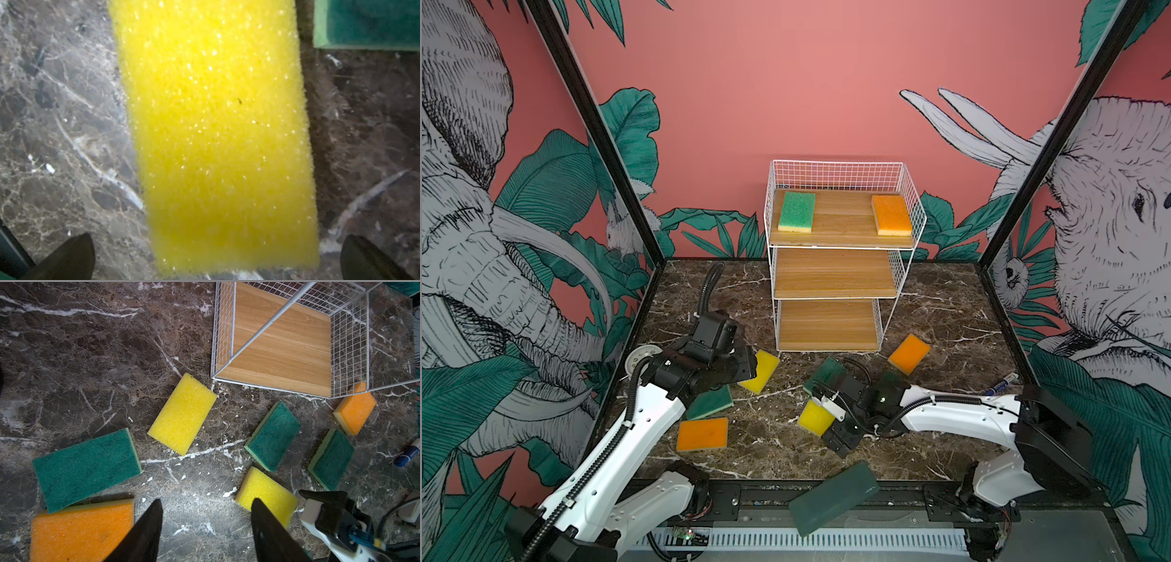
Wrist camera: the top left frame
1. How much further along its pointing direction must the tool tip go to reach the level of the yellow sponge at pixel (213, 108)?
about 2.6 centimeters
